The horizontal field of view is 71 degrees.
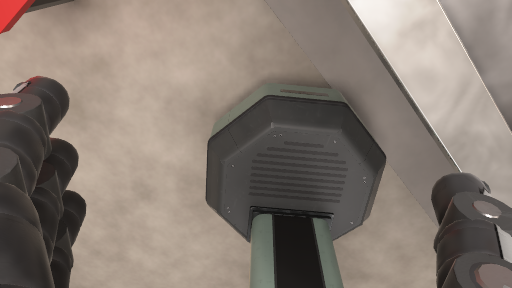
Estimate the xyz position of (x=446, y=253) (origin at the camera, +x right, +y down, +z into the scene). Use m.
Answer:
(0.053, 0.031, 0.100)

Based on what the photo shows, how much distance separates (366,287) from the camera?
158.5cm

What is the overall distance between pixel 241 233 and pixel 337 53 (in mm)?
632

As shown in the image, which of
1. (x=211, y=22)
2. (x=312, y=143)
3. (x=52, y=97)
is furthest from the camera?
(x=211, y=22)

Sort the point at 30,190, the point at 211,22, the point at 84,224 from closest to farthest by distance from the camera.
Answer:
the point at 30,190, the point at 211,22, the point at 84,224

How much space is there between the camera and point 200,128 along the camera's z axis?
1.232 meters

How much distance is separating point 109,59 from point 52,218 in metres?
1.137

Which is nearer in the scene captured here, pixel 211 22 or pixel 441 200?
pixel 441 200

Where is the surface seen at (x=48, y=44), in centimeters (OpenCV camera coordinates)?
(-64.0, -30.7, 110.5)

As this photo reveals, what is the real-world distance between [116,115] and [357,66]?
808 mm

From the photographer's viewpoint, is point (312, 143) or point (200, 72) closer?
point (312, 143)

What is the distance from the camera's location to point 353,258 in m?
1.505

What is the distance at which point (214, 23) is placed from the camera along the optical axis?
3.502 feet

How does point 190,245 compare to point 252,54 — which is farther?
point 190,245

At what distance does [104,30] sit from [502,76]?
107.9 cm

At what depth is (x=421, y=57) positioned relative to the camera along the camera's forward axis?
0.780ft

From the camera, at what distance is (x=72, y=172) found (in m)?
0.127

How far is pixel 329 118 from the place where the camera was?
965 millimetres

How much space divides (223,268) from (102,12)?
1091 millimetres

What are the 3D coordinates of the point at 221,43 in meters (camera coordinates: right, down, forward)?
(-0.105, -0.307, 1.095)

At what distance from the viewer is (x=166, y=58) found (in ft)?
3.672

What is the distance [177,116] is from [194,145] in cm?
12.1

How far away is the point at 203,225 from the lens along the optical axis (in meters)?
1.434
